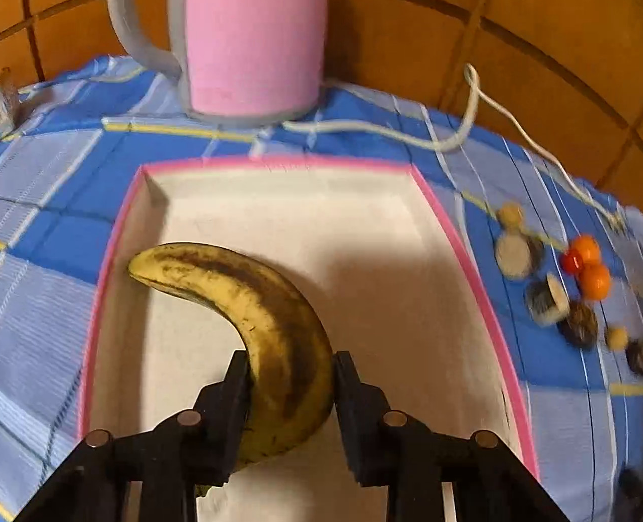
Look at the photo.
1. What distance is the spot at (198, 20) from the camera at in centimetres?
17.1 centimeters
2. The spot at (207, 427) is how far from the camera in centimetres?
7.0 centimeters
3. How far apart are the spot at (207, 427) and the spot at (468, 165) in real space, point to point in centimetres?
32.9 centimeters
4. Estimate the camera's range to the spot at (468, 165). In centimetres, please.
29.5 centimeters
